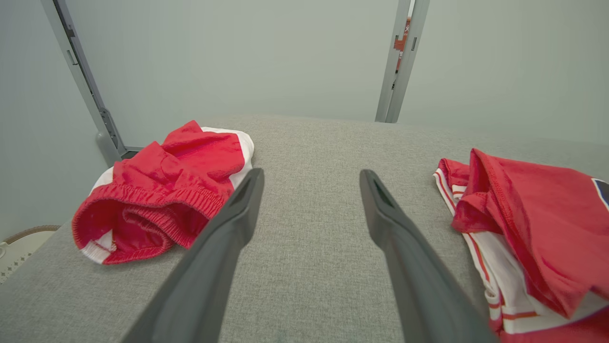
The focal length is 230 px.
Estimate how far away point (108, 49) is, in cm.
71.5
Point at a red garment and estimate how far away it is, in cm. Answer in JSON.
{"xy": [146, 211], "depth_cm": 18.6}
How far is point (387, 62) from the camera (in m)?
0.685
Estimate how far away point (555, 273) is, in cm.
14.3
